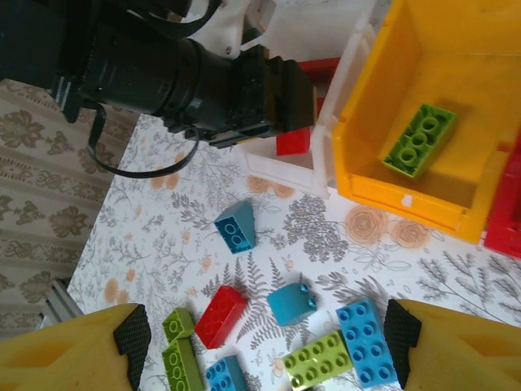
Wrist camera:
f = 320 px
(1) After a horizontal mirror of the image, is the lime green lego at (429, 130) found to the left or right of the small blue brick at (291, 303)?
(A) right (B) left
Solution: (B)
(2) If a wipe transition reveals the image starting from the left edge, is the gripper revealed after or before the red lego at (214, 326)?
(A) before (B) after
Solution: (B)
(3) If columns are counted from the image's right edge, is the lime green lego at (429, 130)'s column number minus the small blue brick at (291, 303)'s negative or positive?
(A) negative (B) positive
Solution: (A)
